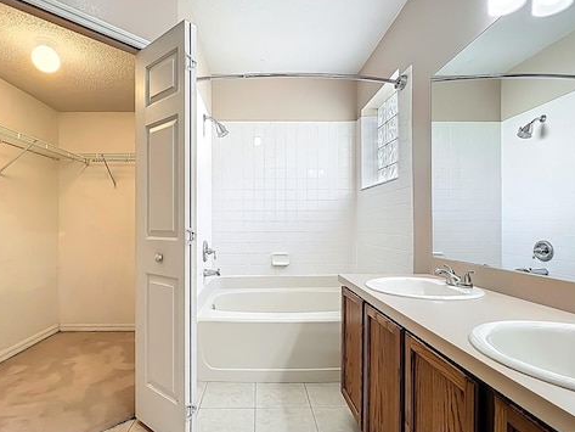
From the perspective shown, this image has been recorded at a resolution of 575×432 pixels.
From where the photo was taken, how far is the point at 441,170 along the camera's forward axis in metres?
2.05

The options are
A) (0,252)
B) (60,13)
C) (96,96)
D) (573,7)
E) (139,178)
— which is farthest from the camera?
(96,96)

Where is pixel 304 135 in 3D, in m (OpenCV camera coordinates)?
(0.16, -0.82, 3.67)

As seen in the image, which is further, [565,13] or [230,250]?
[230,250]

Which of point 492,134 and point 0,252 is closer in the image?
point 492,134

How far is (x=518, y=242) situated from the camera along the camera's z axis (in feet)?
4.97

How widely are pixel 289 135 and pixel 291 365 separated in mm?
2220

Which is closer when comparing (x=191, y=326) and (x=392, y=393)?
(x=392, y=393)

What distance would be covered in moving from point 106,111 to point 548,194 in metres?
3.85

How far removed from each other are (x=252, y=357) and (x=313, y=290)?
1.14m

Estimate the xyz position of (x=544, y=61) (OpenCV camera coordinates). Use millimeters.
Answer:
(949, -573, 1411)

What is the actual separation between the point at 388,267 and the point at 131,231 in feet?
8.65

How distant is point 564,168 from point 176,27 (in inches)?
68.3

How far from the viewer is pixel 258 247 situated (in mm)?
3543

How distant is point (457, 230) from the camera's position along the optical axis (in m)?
1.92

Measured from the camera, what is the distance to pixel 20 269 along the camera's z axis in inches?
118

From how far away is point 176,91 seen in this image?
1.71 meters

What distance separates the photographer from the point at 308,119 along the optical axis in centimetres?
369

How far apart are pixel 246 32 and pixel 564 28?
6.96ft

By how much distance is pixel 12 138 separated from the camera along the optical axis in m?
2.61

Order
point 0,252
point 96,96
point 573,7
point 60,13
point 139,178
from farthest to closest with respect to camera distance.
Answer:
1. point 96,96
2. point 0,252
3. point 139,178
4. point 60,13
5. point 573,7

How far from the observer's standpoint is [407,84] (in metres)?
2.50

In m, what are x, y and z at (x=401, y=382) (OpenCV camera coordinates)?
(0.39, 0.58, 1.24)
